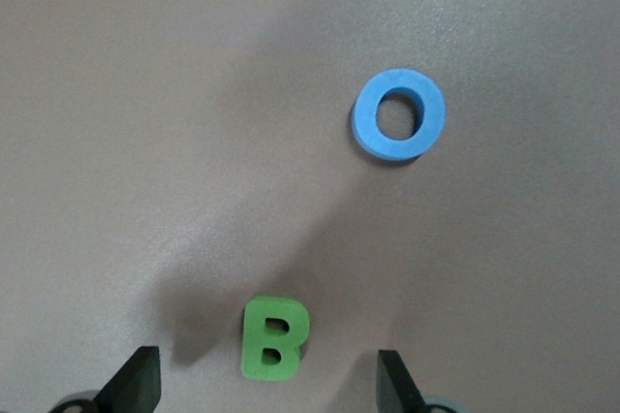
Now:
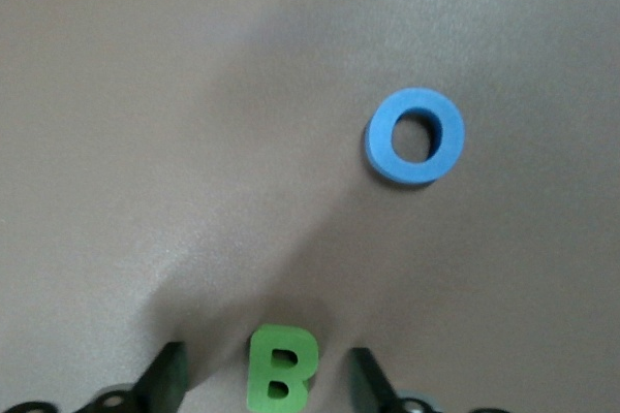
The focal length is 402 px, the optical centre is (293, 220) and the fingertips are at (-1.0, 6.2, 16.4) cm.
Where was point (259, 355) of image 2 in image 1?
[253, 324]
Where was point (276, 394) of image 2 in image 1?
[269, 361]
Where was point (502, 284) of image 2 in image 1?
[484, 256]
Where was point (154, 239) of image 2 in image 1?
[161, 229]
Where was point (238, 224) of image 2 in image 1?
[240, 209]
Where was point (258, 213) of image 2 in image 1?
[258, 196]
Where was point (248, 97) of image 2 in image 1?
[253, 89]
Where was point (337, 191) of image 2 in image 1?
[326, 169]
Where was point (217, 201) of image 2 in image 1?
[221, 189]
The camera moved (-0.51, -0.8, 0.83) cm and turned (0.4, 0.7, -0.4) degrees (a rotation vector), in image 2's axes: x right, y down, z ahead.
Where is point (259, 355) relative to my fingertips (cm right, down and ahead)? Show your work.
Match in image 1: (253, 324)
Lens distortion: small
With the camera's turn undone = (253, 324) rotated by (-0.4, -0.7, 0.4) degrees = (247, 327)
Disparity in y = 327 - 355 = -28 px
Pixels from centre = 327 - 220 = 107 px
Depth = (focal length · move down - pixels from centre · move ahead) / disparity = (402 · (-0.8) - 107 · 0.83) / (-28) = (-321.6 - 88.81) / (-28) = -410.41 / (-28) = 14.7 cm
Right of the camera = (x - centre x) · depth / focal length = (259 - 293) · 14.7 / 402 = -1.2 cm
Down from the camera = (y - centre y) · depth / focal length = (355 - 220) · 14.7 / 402 = 4.9 cm
Offset = (right, down, depth) - fingertips = (-1.2, 4.9, 14.7) - (-1.0, 6.2, 16.4) = (-0.2, -1.3, -1.7) cm
Between the fingers? maybe
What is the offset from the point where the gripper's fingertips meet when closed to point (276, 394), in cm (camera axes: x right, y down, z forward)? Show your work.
Match in image 1: (269, 361)
Lens distortion: small
With the camera's turn undone = (269, 361) rotated by (-0.4, -0.7, 0.4) degrees = (263, 364)
Disparity in y = 364 - 394 = -30 px
Pixels from centre = 364 - 220 = 144 px
Depth = (focal length · move down - pixels from centre · move ahead) / disparity = (402 · (-0.8) - 144 · 0.83) / (-30) = (-321.6 - 119.52) / (-30) = -441.12 / (-30) = 14.7 cm
Right of the camera = (x - centre x) · depth / focal length = (276 - 293) · 14.7 / 402 = -0.6 cm
Down from the camera = (y - centre y) · depth / focal length = (394 - 220) · 14.7 / 402 = 6.4 cm
Offset = (right, down, depth) - fingertips = (-0.6, 6.4, 14.7) - (-1.0, 6.2, 16.4) = (0.4, 0.2, -1.7) cm
Between the fingers? yes
